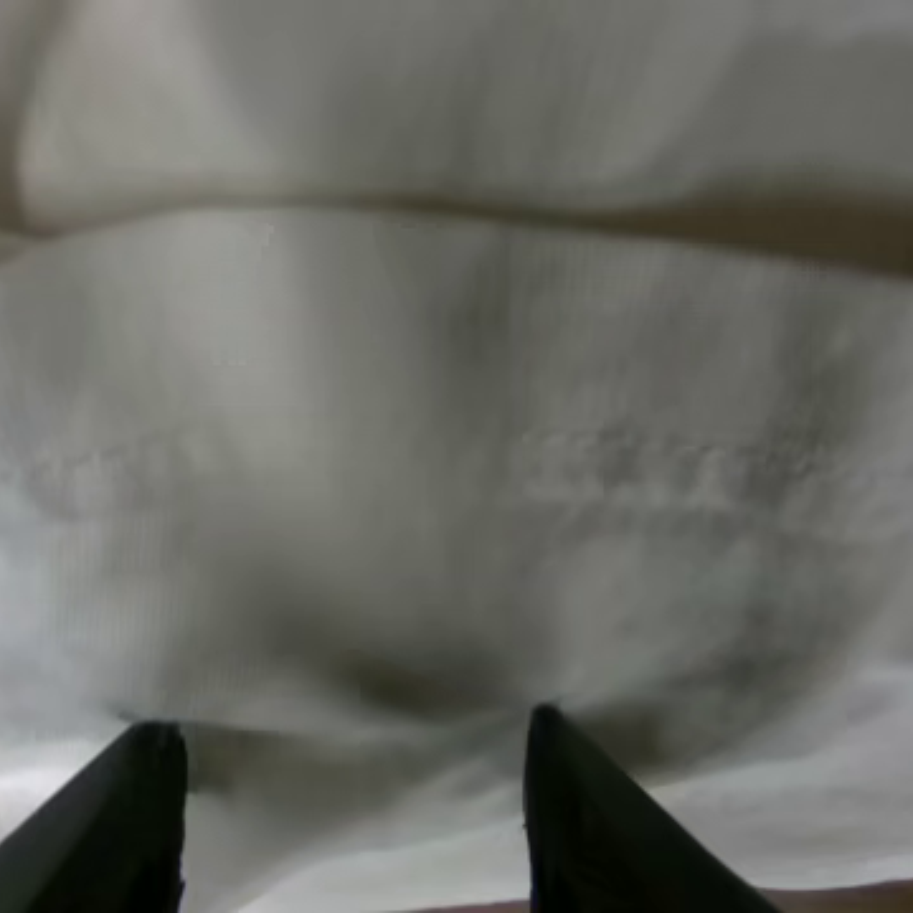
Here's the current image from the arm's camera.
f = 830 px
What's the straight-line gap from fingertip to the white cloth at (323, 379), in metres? 0.044 m
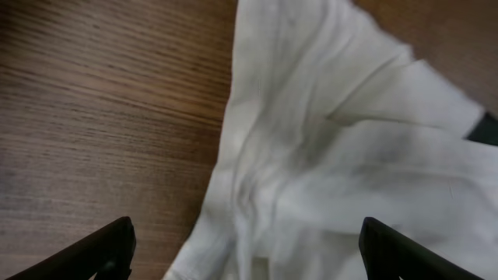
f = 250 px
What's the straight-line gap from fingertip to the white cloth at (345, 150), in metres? 0.079 m
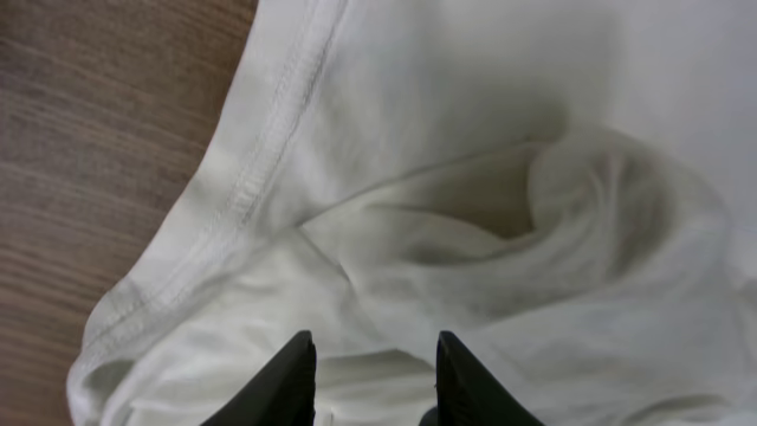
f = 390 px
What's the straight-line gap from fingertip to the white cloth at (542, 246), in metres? 0.076 m
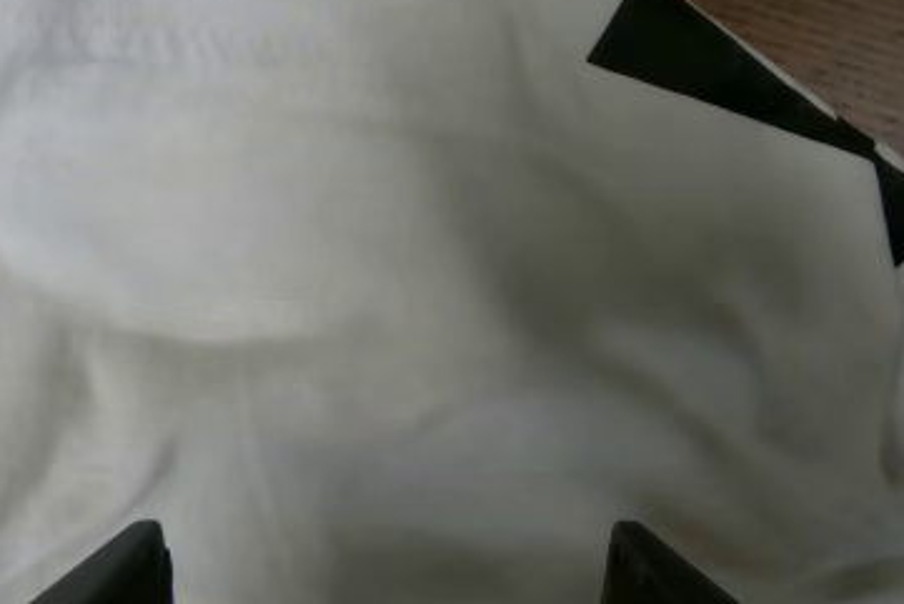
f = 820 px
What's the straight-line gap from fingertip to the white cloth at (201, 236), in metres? 0.071 m
